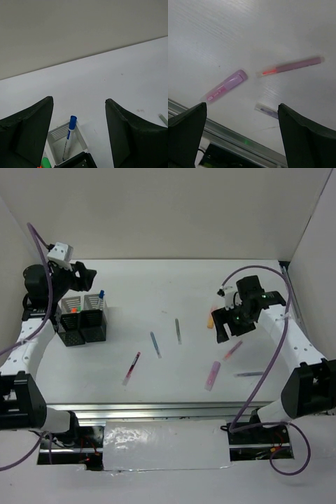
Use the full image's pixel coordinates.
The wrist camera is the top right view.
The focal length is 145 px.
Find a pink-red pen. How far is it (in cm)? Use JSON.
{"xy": [292, 66], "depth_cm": 25.7}
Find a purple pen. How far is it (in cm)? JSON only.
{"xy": [266, 110], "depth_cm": 31.0}
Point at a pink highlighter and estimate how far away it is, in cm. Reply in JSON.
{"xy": [225, 87], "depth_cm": 29.0}
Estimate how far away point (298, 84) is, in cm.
27.4
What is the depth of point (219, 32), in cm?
25.6
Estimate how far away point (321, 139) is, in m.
0.06
